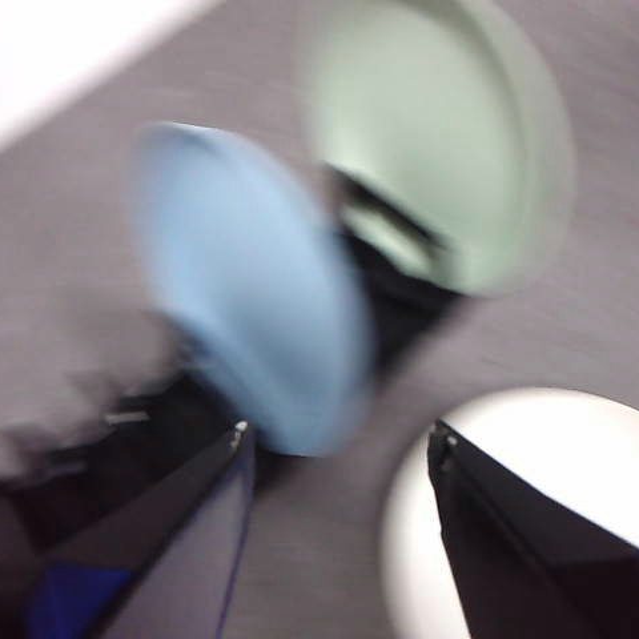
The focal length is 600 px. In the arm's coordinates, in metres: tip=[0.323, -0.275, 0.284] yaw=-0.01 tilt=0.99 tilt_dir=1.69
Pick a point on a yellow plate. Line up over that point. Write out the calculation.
Yellow plate: at (614, 466)
Going straight down, the gripper lands at: (437, 635)
Error right in the picture ≈ 0.118 m
Error up in the picture ≈ 0.088 m
Picture right, in the arm's axes = (cos(yaw), sin(yaw)) = (cos(-0.01), sin(-0.01)) = (1.000, -0.010)
Picture up, in the arm's axes = (-sin(yaw), cos(yaw)) = (0.010, 1.000)
Move = error right * picture right + error up * picture up = 0.118 * (1.000, -0.010) + 0.088 * (0.010, 1.000) = (0.119, 0.087) m
New position = tip + move = (0.323, -0.275) + (0.119, 0.087) = (0.442, -0.188) m
Length of the move = sqrt(0.119^2 + 0.087^2) = 0.147 m
Lined up to begin with (within 0.02 m)? 0.147 >= 0.02, so no
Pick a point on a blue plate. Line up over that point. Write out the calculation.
Blue plate: at (254, 281)
Going straight down, the gripper lands at: (437, 635)
Error right in the picture ≈ -0.097 m
Error up in the picture ≈ 0.204 m
Picture right, in the arm's axes = (cos(yaw), sin(yaw)) = (cos(-0.01), sin(-0.01)) = (1.000, -0.010)
Picture up, in the arm's axes = (-sin(yaw), cos(yaw)) = (0.010, 1.000)
Move = error right * picture right + error up * picture up = -0.097 * (1.000, -0.010) + 0.204 * (0.010, 1.000) = (-0.095, 0.205) m
New position = tip + move = (0.323, -0.275) + (-0.095, 0.205) = (0.228, -0.070) m
Length of the move = sqrt((-0.095)^2 + 0.205^2) = 0.226 m
Lined up to begin with (within 0.02 m)? 0.226 >= 0.02, so no
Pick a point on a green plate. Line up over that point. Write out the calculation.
Green plate: at (439, 132)
Going straight down, the gripper lands at: (437, 635)
Error right in the picture ≈ 0.038 m
Error up in the picture ≈ 0.292 m
Picture right, in the arm's axes = (cos(yaw), sin(yaw)) = (cos(-0.01), sin(-0.01)) = (1.000, -0.010)
Picture up, in the arm's axes = (-sin(yaw), cos(yaw)) = (0.010, 1.000)
Move = error right * picture right + error up * picture up = 0.038 * (1.000, -0.010) + 0.292 * (0.010, 1.000) = (0.041, 0.292) m
New position = tip + move = (0.323, -0.275) + (0.041, 0.292) = (0.364, 0.017) m
Length of the move = sqrt(0.041^2 + 0.292^2) = 0.295 m
Lined up to begin with (within 0.02 m)? 0.295 >= 0.02, so no
